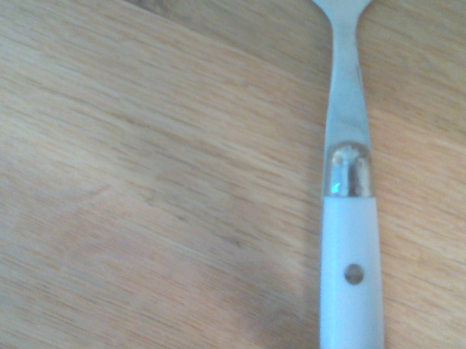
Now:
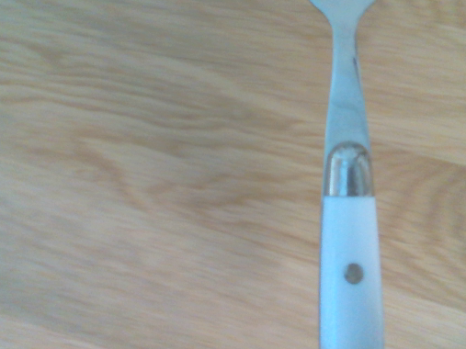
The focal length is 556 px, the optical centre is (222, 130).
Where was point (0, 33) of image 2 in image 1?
out of view
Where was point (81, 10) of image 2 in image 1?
out of view
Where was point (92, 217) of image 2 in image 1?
out of view
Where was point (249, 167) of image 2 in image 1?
out of view
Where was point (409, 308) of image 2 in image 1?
out of view
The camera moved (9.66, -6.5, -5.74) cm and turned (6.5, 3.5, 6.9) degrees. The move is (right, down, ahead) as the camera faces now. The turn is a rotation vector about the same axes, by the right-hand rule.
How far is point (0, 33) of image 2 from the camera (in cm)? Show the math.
Match in image 1: out of view, so can't triangulate
Depth ≈ 22.4 cm
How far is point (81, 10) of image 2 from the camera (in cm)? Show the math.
Match in image 1: out of view, so can't triangulate
Depth ≈ 22.3 cm
